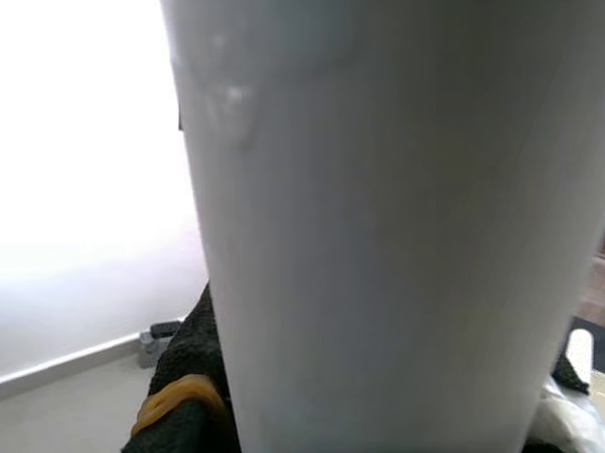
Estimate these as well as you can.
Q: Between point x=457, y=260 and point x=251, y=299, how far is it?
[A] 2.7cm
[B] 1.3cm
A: A
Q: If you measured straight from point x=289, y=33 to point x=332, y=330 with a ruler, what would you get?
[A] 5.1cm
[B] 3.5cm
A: B
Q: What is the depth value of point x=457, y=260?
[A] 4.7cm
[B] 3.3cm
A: A
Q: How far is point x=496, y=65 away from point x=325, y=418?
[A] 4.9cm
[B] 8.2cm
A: A
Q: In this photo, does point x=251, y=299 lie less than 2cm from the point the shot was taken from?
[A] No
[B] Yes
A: A
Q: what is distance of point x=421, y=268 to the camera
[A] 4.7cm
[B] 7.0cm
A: A
